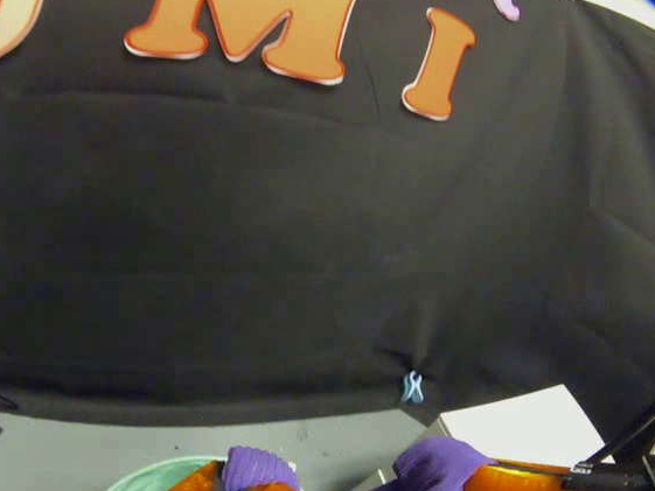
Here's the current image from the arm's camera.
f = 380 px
What's the depth of the spot at pixel (26, 411) in this frame?

about 73.3 cm

The spot at pixel (9, 353) or the spot at pixel (22, 207), farther from camera?

the spot at pixel (9, 353)

which of the spot at pixel (280, 118) and the spot at pixel (462, 365) does the camera see from farther away

the spot at pixel (462, 365)

how far away is the spot at pixel (266, 65) from the camera in this shot

about 54.0 cm

